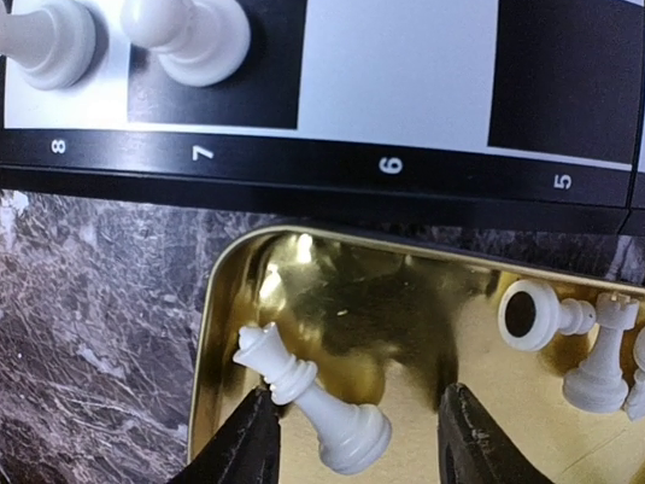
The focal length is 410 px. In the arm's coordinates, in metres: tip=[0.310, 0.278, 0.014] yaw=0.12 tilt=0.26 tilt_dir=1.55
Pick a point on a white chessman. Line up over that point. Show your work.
White chessman: pixel (353, 432)
Spot straight below the gripper: (359, 405)
Error right in the picture ~ -0.002 m
Error up in the picture ~ 0.002 m
Picture right, in the arm's axes = (cos(yaw), sin(yaw)) = (cos(0.12), sin(0.12)) = (0.993, 0.120)
Picture up, in the arm's axes = (-sin(yaw), cos(yaw)) = (-0.120, 0.993)
Move = error right * picture right + error up * picture up = -0.002 * (0.993, 0.120) + 0.002 * (-0.120, 0.993) = (-0.002, 0.002) m
Target = tip + move = (0.310, 0.278) + (-0.002, 0.002) = (0.308, 0.280) m
Distance to move = sqrt((-0.002)**2 + 0.002**2) = 0.003 m
Lined up before the move (within 0.02 m)? 0.003 < 0.02, so yes
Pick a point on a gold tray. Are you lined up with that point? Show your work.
Gold tray: pixel (394, 318)
Spot straight below the gripper: (359, 405)
Error right in the picture ~ 0.008 m
Error up in the picture ~ 0.025 m
Picture right, in the arm's axes = (cos(yaw), sin(yaw)) = (cos(0.12), sin(0.12)) = (0.993, 0.120)
Picture up, in the arm's axes = (-sin(yaw), cos(yaw)) = (-0.120, 0.993)
Move = error right * picture right + error up * picture up = 0.008 * (0.993, 0.120) + 0.025 * (-0.120, 0.993) = (0.005, 0.026) m
Target = tip + move = (0.310, 0.278) + (0.005, 0.026) = (0.315, 0.304) m
Distance to move = sqrt(0.005**2 + 0.026**2) = 0.026 m
Lined up (within 0.02 m)? 0.026 >= 0.02, so no
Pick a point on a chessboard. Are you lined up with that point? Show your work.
Chessboard: pixel (517, 66)
Spot straight below the gripper: (359, 405)
Error right in the picture ~ 0.026 m
Error up in the picture ~ 0.077 m
Picture right, in the arm's axes = (cos(yaw), sin(yaw)) = (cos(0.12), sin(0.12)) = (0.993, 0.120)
Picture up, in the arm's axes = (-sin(yaw), cos(yaw)) = (-0.120, 0.993)
Move = error right * picture right + error up * picture up = 0.026 * (0.993, 0.120) + 0.077 * (-0.120, 0.993) = (0.017, 0.080) m
Target = tip + move = (0.310, 0.278) + (0.017, 0.080) = (0.327, 0.358) m
Distance to move = sqrt(0.017**2 + 0.080**2) = 0.082 m
Lined up (within 0.02 m)? 0.082 >= 0.02, so no
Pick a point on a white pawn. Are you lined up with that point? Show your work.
White pawn: pixel (158, 28)
Spot straight below the gripper: (359, 405)
Error right in the picture ~ -0.024 m
Error up in the picture ~ 0.079 m
Picture right, in the arm's axes = (cos(yaw), sin(yaw)) = (cos(0.12), sin(0.12)) = (0.993, 0.120)
Picture up, in the arm's axes = (-sin(yaw), cos(yaw)) = (-0.120, 0.993)
Move = error right * picture right + error up * picture up = -0.024 * (0.993, 0.120) + 0.079 * (-0.120, 0.993) = (-0.033, 0.076) m
Target = tip + move = (0.310, 0.278) + (-0.033, 0.076) = (0.277, 0.354) m
Distance to move = sqrt((-0.033)**2 + 0.076**2) = 0.083 m
Lined up (within 0.02 m)? 0.083 >= 0.02, so no
